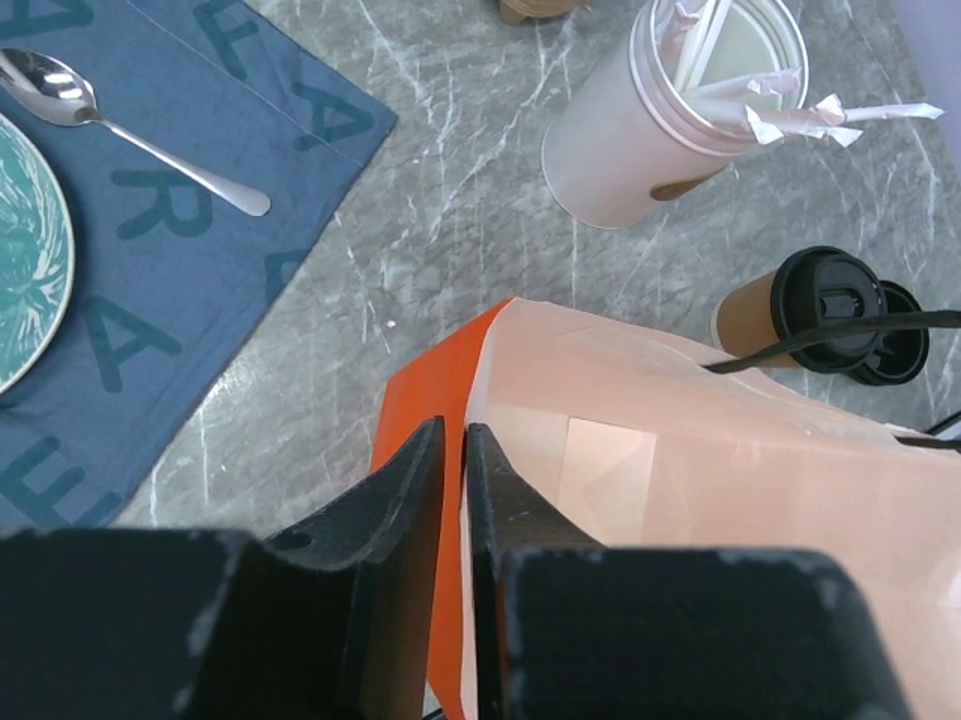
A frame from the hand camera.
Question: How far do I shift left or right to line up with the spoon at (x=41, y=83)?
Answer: Left by 25.9 centimeters.

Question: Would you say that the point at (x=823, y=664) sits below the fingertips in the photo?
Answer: Yes.

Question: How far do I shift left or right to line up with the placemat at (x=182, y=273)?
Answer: Left by 18.5 centimeters.

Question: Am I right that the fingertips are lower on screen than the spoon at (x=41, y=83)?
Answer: Yes.

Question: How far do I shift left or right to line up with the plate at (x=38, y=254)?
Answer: Left by 25.2 centimeters.

